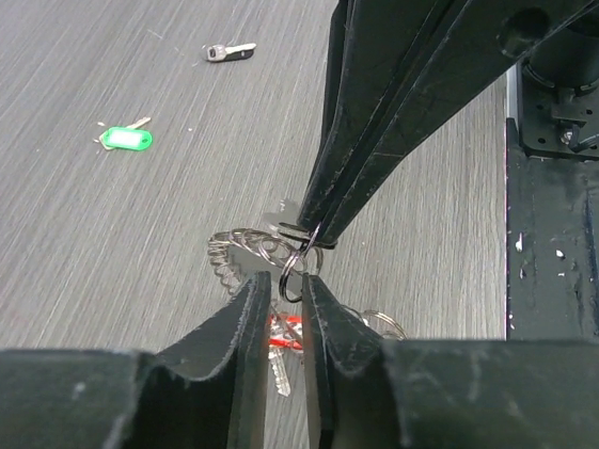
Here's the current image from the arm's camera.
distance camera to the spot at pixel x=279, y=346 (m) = 0.290
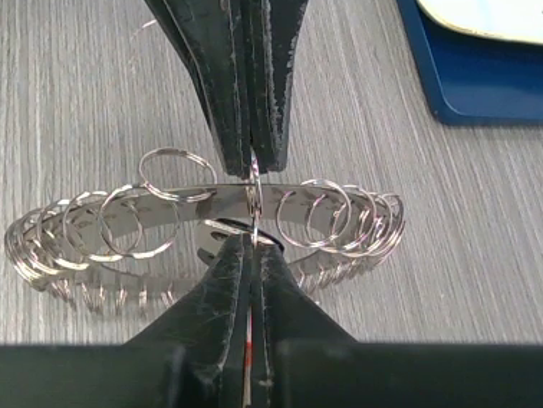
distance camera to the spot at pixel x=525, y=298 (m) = 0.343
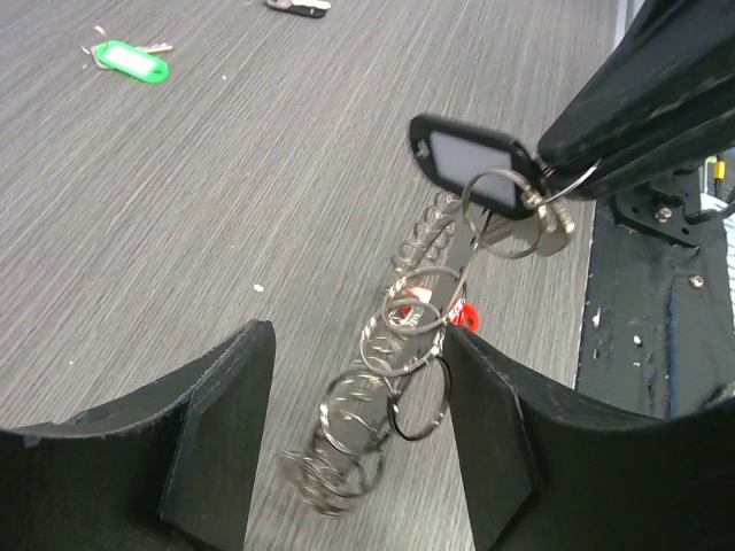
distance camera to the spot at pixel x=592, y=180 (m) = 0.084
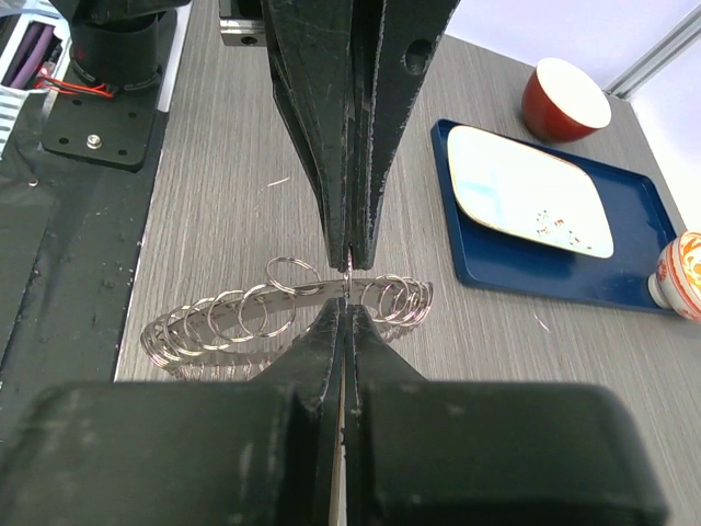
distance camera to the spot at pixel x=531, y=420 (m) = 0.033
